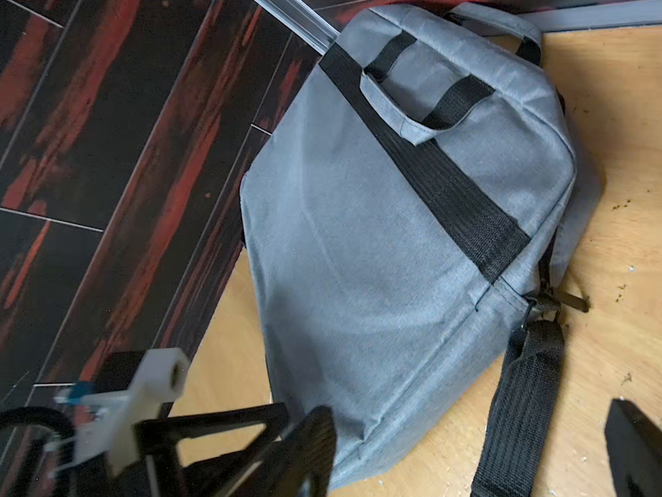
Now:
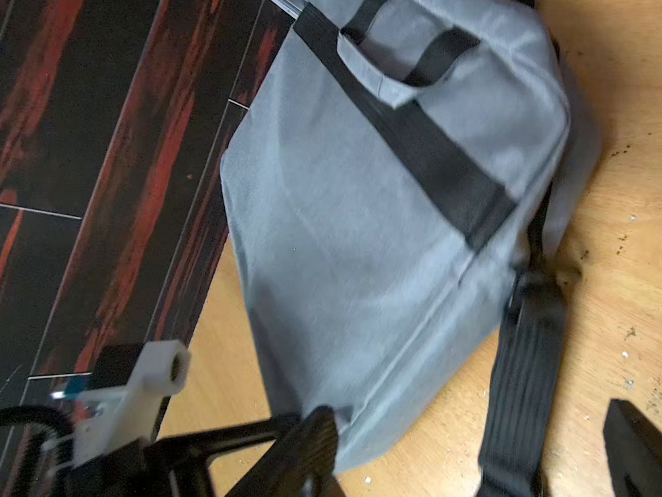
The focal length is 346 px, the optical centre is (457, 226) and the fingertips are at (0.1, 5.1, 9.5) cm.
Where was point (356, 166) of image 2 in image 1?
[373, 193]
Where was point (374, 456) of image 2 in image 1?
[378, 472]
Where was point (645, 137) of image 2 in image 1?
[644, 194]
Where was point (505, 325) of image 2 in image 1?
[509, 355]
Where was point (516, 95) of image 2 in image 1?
[527, 142]
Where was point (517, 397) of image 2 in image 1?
[514, 426]
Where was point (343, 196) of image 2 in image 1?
[357, 220]
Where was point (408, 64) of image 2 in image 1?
[427, 106]
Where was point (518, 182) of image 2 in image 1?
[530, 220]
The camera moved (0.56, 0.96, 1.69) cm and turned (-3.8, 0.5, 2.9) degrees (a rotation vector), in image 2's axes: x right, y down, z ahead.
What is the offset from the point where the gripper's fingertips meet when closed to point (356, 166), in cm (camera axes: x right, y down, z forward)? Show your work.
Same point in image 1: (373, 193)
Lens distortion: small, but non-square pixels can throw off triangulation
Depth by eye ≈ 25.2 cm
Right of the camera ≈ -7.4 cm
Down from the camera ≈ -4.1 cm
Offset = (right, down, depth) − fingertips = (-7.4, -4.1, 25.2) − (0.1, 5.1, 9.5) = (-7.5, -9.2, 15.7) cm
Would the fingertips close on that exact spot? no
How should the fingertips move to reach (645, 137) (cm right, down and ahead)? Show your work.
Same point in image 1: (644, 194)
Lens distortion: small, but non-square pixels can throw off triangulation
Depth by eye ≈ 20.9 cm
Right of the camera ≈ 11.4 cm
Down from the camera ≈ -5.0 cm
Offset = (right, down, depth) − fingertips = (11.4, -5.0, 20.9) − (0.1, 5.1, 9.5) = (11.3, -10.1, 11.4) cm
Would the fingertips close on that exact spot? no
